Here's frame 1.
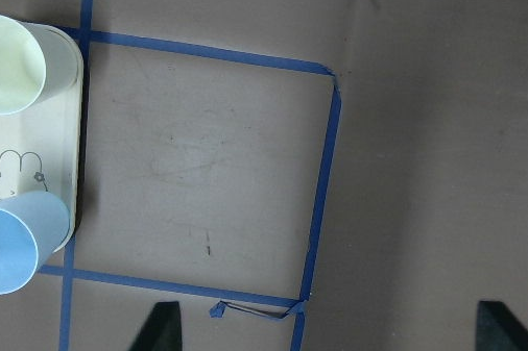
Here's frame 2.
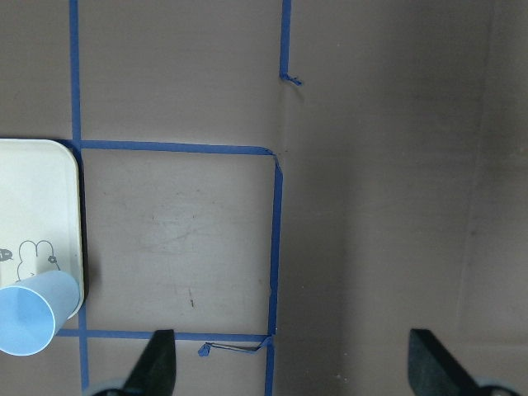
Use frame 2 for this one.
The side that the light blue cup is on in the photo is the left.
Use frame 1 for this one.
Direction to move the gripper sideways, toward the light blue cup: left.
